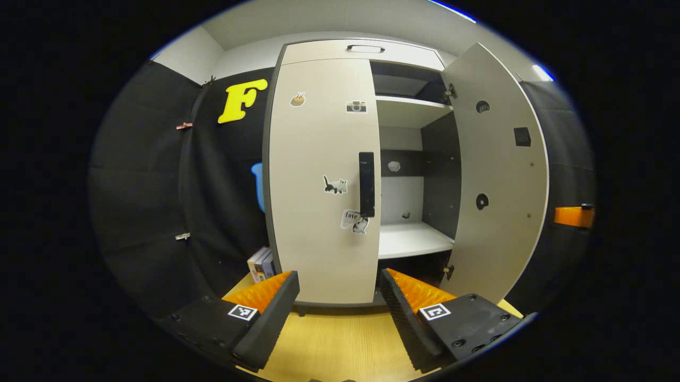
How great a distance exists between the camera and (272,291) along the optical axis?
101mm

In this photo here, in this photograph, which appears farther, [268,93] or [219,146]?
[219,146]

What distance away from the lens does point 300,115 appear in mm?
350

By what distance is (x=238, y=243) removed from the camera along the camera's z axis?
2.614 ft

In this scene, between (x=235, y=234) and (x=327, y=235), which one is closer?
(x=327, y=235)

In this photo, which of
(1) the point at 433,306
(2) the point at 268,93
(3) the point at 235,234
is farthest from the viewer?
(3) the point at 235,234

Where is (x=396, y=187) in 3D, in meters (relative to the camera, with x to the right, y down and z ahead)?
(0.231, -0.030, 0.651)

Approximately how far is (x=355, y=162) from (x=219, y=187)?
30.76 inches

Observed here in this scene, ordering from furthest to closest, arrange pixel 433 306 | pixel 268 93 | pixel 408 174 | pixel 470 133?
pixel 408 174
pixel 268 93
pixel 470 133
pixel 433 306

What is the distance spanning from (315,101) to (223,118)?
729 millimetres

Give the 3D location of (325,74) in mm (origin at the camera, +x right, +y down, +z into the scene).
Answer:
(-35, -352, 336)

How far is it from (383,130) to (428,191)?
32.8 cm

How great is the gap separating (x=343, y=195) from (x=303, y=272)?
261mm

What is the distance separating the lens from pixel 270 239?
15.31 inches

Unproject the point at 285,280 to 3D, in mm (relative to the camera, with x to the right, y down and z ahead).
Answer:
(-45, 84, 122)

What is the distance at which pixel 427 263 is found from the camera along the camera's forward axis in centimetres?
56.3

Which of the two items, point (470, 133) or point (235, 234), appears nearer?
point (470, 133)

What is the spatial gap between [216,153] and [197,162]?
14.9 centimetres

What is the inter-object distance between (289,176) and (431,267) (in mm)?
620

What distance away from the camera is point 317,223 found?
379 millimetres

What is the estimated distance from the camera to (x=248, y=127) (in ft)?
2.395

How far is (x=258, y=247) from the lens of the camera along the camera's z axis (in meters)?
0.809

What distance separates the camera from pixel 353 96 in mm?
342
